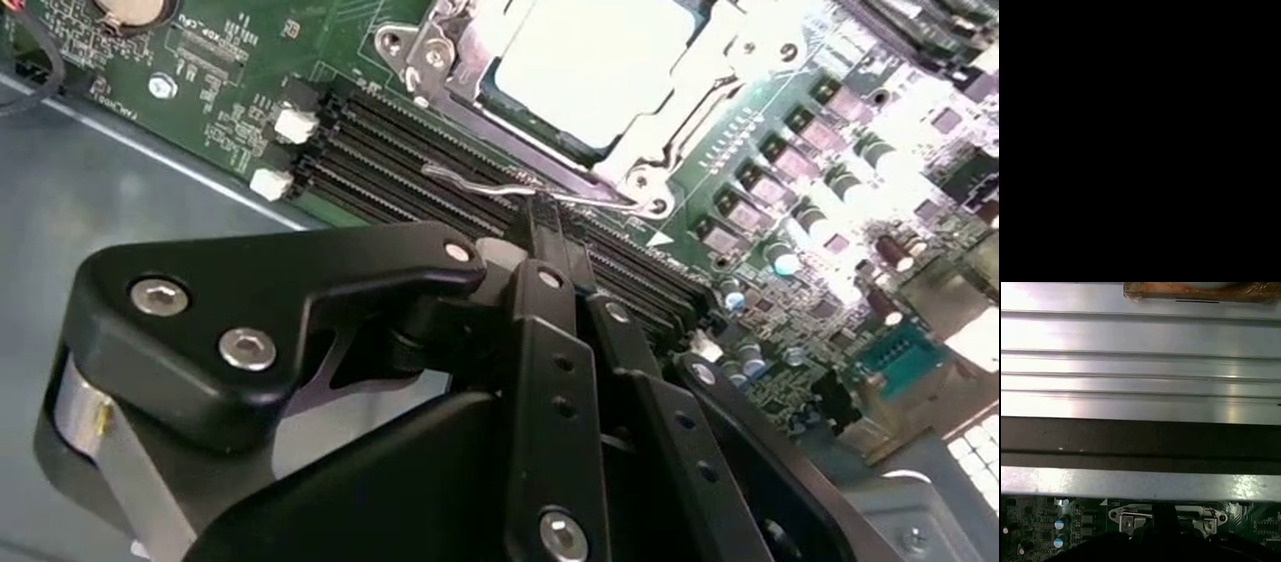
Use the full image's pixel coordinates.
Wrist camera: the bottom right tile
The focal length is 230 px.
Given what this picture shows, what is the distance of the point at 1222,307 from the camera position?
23.0 centimetres

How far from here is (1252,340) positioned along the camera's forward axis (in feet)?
0.753

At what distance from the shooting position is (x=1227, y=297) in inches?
8.86

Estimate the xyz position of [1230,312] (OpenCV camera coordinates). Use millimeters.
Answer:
(91, -111, 230)

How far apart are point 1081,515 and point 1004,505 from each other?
7.0 centimetres

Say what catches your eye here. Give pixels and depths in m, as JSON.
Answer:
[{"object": "ribbed table", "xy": [1151, 369], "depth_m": 0.233}]

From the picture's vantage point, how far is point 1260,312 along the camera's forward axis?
229 mm

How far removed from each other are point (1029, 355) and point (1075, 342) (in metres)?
0.048

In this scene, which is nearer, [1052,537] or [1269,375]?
[1052,537]

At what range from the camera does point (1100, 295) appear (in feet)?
0.772

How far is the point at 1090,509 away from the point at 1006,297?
0.224 metres

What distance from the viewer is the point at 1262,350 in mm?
229

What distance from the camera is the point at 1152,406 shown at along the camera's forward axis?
0.236 meters

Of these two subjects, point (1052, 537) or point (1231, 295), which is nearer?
point (1052, 537)

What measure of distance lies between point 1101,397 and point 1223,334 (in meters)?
0.138

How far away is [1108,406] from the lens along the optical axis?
23.7cm

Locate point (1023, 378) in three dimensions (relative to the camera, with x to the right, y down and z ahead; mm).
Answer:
(-118, -44, 237)
